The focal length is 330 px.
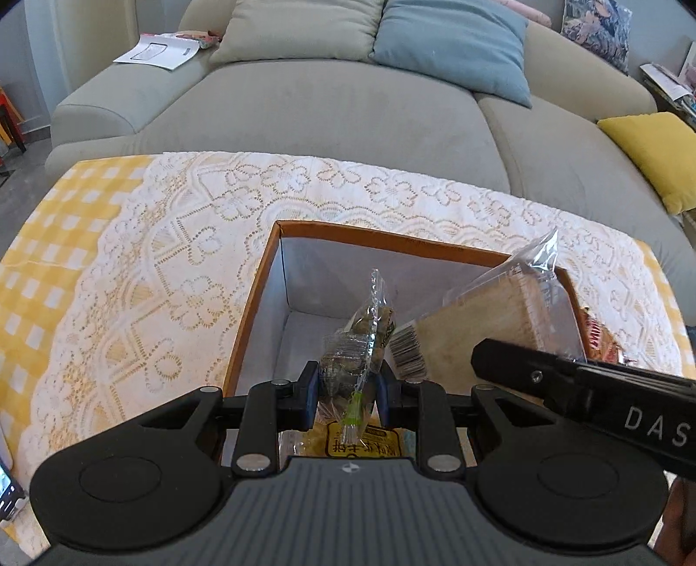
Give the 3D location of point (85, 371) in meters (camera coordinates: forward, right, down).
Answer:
(0.230, -0.257, 0.078)

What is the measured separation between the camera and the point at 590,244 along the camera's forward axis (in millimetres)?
409

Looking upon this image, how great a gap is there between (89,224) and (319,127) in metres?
0.389

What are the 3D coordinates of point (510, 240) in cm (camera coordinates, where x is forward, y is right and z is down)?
(38.3, 20.8, -6.5)

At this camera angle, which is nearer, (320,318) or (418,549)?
(418,549)

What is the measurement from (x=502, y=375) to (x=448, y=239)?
0.273 meters

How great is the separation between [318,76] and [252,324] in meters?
0.646

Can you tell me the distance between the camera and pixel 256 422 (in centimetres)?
7.5

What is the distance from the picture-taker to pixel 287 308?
10.76 inches

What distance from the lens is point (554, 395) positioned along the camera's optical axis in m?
0.092

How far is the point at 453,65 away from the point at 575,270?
59.9 centimetres

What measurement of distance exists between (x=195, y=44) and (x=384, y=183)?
30.59 inches

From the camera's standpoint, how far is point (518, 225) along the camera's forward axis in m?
0.401

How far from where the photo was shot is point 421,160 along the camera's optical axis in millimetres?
473

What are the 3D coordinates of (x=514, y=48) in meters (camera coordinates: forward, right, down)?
(0.642, 0.470, -0.692)

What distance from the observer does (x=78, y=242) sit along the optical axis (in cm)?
31.3

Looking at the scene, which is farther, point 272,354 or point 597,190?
point 597,190

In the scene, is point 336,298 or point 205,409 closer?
point 205,409

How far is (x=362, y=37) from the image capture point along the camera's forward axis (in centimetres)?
64.5

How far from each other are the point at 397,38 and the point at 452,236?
625mm

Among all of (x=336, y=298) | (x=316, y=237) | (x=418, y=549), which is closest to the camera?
(x=418, y=549)

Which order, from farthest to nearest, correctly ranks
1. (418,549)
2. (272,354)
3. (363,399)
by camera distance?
(272,354) > (363,399) > (418,549)

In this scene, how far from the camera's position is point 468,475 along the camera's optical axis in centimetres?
5.6
